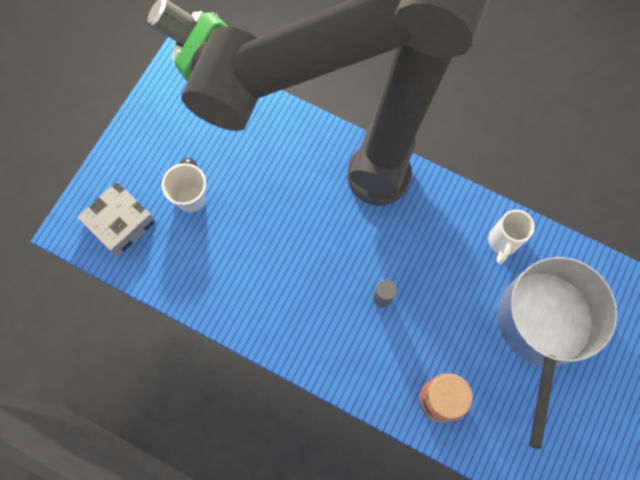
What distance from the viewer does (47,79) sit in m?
2.450

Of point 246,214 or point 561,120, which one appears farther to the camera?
point 561,120

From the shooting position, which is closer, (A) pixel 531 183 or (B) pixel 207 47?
(B) pixel 207 47

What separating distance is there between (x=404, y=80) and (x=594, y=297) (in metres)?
0.655

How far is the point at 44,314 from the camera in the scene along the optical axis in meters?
2.213

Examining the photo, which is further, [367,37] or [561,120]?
[561,120]

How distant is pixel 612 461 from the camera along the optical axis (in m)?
1.349

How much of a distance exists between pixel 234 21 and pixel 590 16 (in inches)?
51.13

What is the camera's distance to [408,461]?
209.7 centimetres

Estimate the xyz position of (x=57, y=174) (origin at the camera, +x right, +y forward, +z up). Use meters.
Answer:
(-0.886, 2.349, 0.221)

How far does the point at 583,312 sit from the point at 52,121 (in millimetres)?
1847

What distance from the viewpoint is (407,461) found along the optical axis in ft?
6.879

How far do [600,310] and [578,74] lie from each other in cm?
136.5

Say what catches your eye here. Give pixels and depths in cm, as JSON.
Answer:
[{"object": "cylinder", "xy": [384, 293], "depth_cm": 135.7}, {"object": "mug", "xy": [515, 229], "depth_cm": 146.7}]

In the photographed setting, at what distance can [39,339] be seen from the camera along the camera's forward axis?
2.191 metres

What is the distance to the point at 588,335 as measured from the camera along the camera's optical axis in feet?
4.638

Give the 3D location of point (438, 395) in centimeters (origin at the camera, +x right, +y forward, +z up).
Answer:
(21.8, 127.7, -28.5)

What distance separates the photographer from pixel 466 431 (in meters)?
1.362
